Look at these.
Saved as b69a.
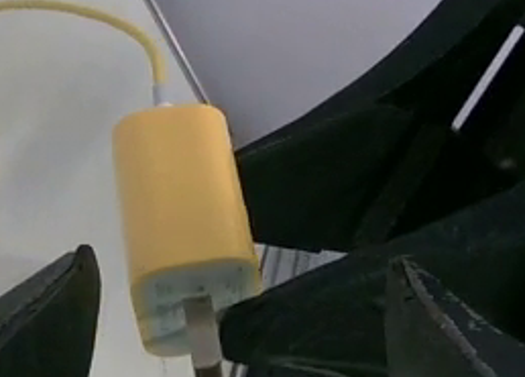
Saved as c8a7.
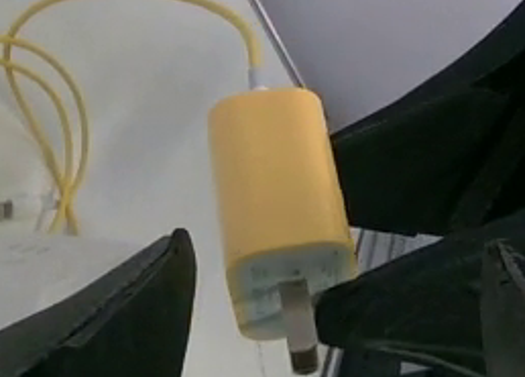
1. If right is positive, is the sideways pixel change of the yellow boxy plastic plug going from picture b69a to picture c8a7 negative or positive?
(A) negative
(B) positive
(B)
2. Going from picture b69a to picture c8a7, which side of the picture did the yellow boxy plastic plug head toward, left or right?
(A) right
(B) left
(A)
